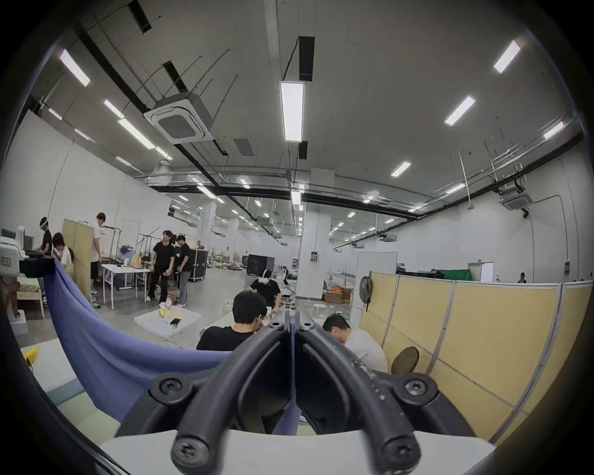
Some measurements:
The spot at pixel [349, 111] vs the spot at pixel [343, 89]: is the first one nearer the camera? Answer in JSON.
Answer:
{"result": false}
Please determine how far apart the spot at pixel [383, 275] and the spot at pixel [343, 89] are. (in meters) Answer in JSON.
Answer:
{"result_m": 4.01}
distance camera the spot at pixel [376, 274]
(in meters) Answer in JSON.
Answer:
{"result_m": 2.73}
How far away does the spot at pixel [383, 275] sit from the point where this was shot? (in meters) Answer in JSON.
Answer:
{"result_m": 2.45}
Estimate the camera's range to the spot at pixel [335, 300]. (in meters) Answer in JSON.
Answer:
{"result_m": 5.83}
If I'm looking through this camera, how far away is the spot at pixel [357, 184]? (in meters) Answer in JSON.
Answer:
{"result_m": 6.85}
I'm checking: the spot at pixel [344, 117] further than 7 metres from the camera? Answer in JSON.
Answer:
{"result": false}
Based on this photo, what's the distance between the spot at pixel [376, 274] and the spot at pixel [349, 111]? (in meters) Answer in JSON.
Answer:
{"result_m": 3.97}
